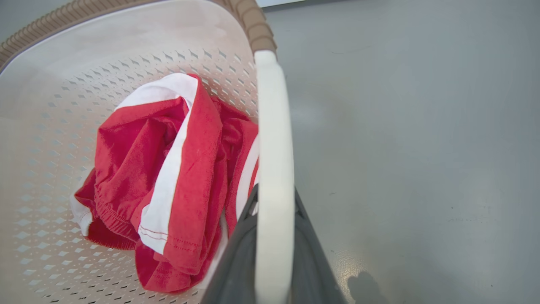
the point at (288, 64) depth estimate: 35.2 cm
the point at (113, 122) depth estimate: 17.8 cm
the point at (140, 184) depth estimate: 18.2 cm
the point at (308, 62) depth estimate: 34.0 cm
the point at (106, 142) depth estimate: 18.1 cm
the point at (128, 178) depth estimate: 17.9 cm
